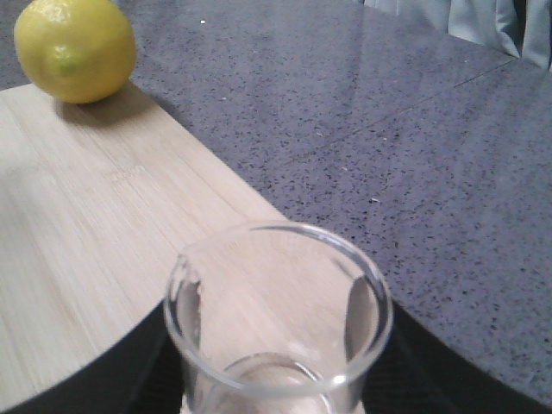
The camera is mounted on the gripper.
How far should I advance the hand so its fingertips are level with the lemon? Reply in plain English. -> Depth-wise, along the approach, the lemon lies in front of the fingers by 14.3 centimetres.
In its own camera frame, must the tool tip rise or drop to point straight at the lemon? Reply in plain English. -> As shown by the wrist cam, the gripper reaches the lemon in aim by moving up.
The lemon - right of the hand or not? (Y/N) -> N.
